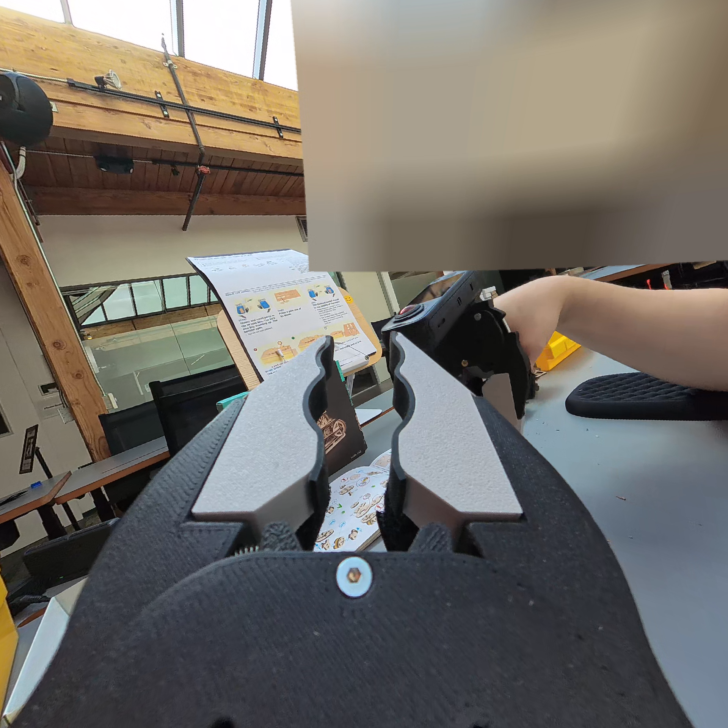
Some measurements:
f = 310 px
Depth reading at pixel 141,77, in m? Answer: It's about 2.69 metres away.
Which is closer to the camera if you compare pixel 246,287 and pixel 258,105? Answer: That's pixel 246,287.
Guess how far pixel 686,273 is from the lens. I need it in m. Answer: It's about 2.41 metres away.
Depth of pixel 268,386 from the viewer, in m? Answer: Looks like 0.10 metres.
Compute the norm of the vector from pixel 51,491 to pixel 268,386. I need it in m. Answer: It comes to 1.87 metres.
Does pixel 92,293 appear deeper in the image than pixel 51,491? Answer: Yes
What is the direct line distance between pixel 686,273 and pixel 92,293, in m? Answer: My estimate is 5.77 metres.
